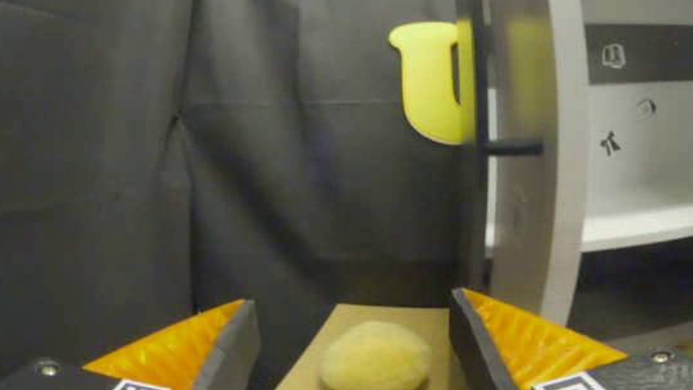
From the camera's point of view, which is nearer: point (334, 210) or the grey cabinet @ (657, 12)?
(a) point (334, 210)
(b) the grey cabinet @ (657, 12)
(b) the grey cabinet @ (657, 12)
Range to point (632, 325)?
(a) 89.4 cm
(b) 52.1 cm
(b) 52.1 cm
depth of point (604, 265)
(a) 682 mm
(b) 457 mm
(a) 682 mm
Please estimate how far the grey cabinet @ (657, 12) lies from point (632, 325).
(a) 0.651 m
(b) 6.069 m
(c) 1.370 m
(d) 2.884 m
(a) 0.651 m
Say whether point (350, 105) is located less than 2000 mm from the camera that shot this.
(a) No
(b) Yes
(b) Yes
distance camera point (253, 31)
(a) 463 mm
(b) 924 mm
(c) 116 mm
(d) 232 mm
(b) 924 mm
